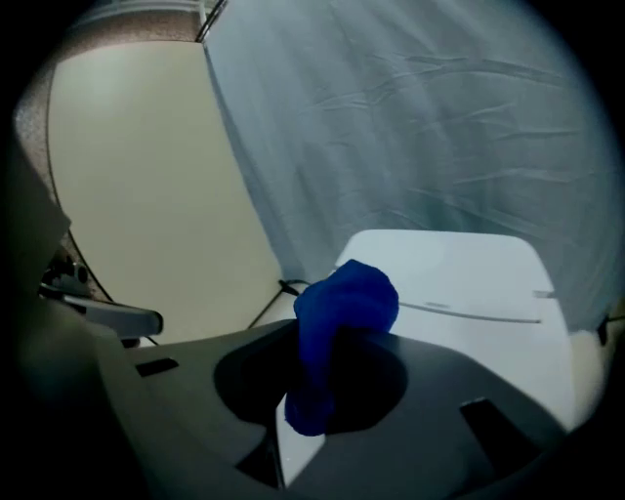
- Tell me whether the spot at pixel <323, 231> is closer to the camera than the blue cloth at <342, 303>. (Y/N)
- N
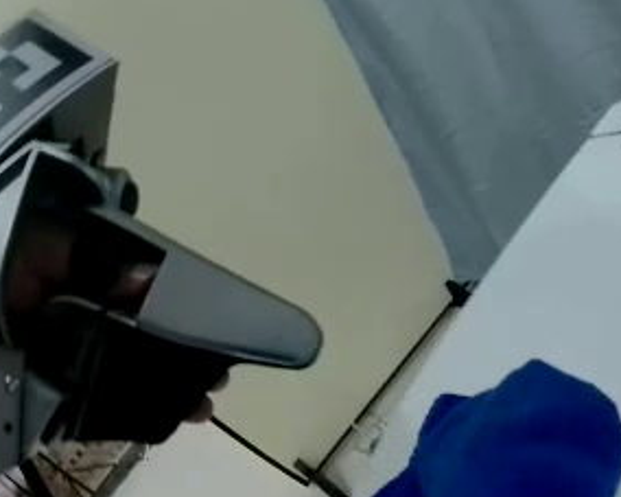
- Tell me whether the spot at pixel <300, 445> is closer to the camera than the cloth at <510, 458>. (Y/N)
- N
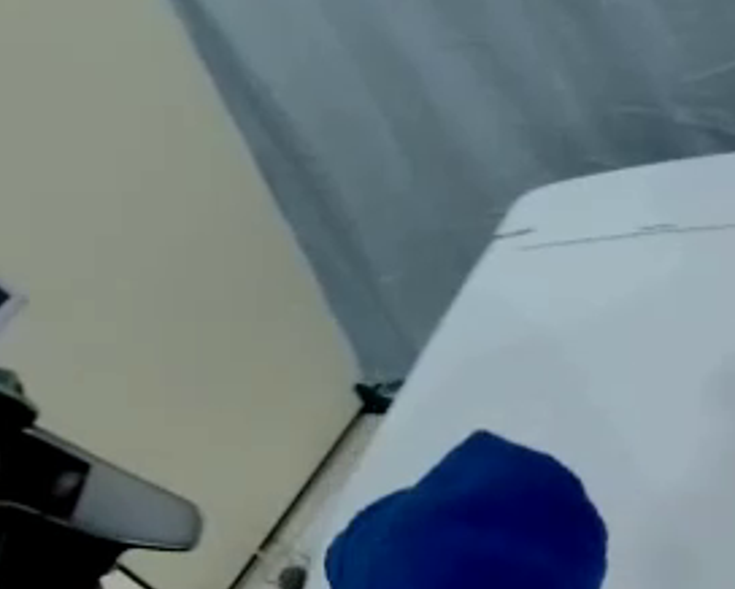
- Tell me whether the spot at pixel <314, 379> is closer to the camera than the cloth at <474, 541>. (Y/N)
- N
